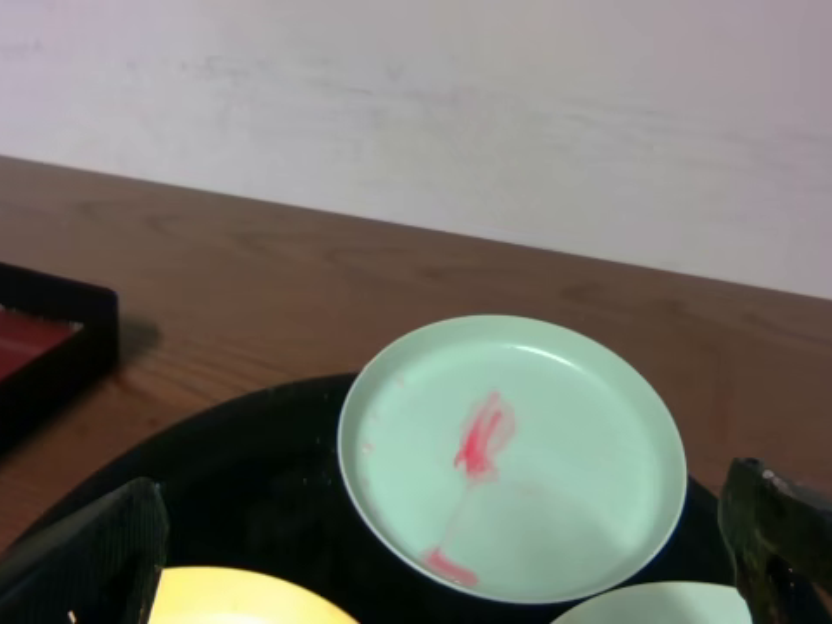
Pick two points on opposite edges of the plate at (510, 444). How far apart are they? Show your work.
Physical size ≈ 17.9 cm
Opposite edges: (340, 459), (683, 459)
Apparent size = 683 − 340 = 343 px
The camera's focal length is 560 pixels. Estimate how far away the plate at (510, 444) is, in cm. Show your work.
Distance = focal length × physical size ÷ apparent size = 560 × 17.9 ÷ 343 = 29.2 cm
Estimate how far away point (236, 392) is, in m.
0.369
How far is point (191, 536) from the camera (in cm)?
26.8
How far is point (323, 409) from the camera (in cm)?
34.4
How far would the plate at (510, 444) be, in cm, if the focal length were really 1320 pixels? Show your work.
Distance = focal length × physical size ÷ apparent size = 1320 × 17.9 ÷ 343 = 68.9 cm
